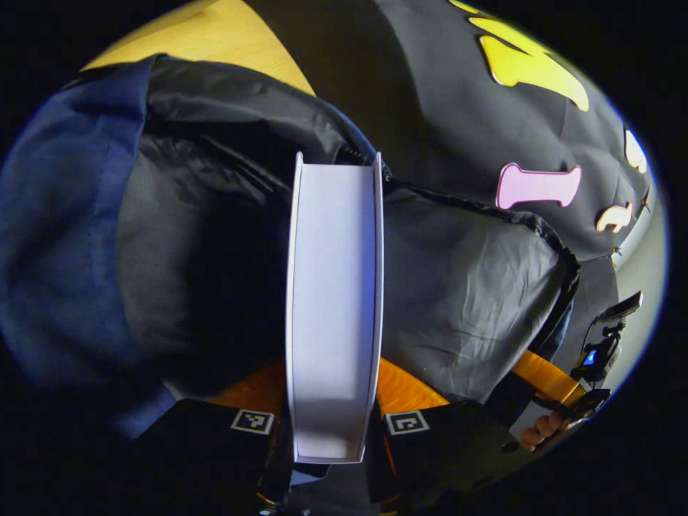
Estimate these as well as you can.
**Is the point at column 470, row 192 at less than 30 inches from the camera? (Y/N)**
Y

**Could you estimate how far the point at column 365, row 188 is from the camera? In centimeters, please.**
It's 10.9 centimeters away.

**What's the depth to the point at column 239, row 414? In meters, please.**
It's 0.058 meters away.

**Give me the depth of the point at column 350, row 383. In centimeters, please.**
Roughly 9.0 centimeters from the viewpoint.

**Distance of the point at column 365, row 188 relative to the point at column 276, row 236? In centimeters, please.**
About 9.1 centimeters.

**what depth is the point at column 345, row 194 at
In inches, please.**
Roughly 4.2 inches from the viewpoint.

